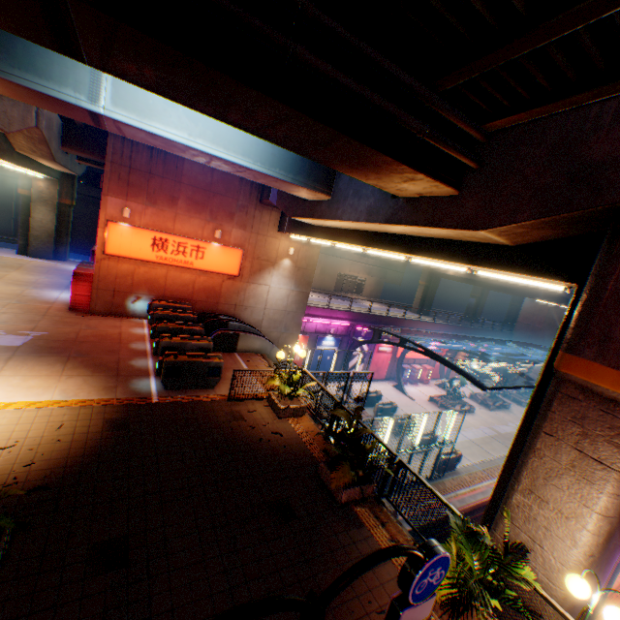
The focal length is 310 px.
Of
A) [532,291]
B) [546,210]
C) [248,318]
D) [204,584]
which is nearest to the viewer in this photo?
[204,584]

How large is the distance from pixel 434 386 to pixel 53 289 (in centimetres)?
3608

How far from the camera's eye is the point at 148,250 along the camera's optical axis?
15.8 m

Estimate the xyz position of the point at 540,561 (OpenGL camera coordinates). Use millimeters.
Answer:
(4163, -4549, -5609)

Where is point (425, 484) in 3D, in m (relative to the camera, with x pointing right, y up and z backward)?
(2.58, -3.90, -6.91)

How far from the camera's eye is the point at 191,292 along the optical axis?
17.6 metres

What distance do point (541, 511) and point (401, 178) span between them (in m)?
7.16

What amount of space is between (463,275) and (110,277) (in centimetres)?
3987

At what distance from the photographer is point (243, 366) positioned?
1370 centimetres

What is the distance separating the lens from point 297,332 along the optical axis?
21797mm

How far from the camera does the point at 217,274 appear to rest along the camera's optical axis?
1798 centimetres

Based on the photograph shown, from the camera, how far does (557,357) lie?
567 centimetres

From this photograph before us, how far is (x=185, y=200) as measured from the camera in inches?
635

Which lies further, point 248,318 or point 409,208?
point 248,318

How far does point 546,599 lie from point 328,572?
351 cm

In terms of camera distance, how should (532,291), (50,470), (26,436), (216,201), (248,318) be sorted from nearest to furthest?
(50,470) → (26,436) → (216,201) → (248,318) → (532,291)

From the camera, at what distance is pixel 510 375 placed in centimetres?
4453

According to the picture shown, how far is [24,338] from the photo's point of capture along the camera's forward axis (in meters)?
11.5

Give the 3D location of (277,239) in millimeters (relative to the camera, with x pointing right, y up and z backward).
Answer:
(-2005, 4340, -19156)

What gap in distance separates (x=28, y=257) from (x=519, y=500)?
32397mm

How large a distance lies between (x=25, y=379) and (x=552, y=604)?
519 inches

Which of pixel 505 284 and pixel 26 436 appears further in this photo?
pixel 505 284

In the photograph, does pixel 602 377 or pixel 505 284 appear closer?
pixel 602 377
